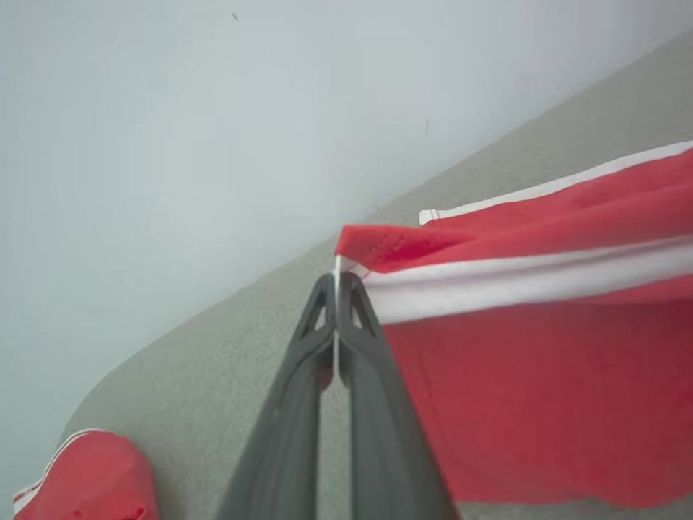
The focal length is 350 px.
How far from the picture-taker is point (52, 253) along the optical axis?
499mm

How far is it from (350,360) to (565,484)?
0.140 m

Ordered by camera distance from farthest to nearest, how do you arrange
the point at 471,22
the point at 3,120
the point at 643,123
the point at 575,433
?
the point at 471,22 → the point at 3,120 → the point at 643,123 → the point at 575,433

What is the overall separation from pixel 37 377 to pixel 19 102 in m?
0.463

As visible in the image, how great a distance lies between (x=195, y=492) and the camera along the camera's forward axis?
20.9cm

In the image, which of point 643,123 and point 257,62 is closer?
point 643,123

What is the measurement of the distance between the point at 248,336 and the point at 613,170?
35.5 cm

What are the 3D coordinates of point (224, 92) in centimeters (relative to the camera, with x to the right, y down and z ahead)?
(-16.9, -23.2, 48.2)

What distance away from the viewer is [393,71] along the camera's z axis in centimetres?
53.3

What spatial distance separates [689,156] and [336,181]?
422 millimetres

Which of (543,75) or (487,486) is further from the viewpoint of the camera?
(543,75)

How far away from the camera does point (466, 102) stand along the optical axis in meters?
0.585

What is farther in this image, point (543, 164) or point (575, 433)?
point (543, 164)

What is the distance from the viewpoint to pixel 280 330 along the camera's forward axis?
0.303 metres

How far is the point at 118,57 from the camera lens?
1.399ft

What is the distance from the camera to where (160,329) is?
599 mm

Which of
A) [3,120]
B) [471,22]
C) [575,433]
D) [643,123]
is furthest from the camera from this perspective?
[471,22]

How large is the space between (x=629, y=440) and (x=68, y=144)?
2.056 ft

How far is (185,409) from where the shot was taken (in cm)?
27.5

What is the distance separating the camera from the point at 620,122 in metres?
0.360

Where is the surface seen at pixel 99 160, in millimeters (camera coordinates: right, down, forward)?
(-345, -139, 469)

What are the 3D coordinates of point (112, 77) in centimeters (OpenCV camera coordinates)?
(-30.0, -23.5, 43.4)

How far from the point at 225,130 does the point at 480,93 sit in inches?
16.13
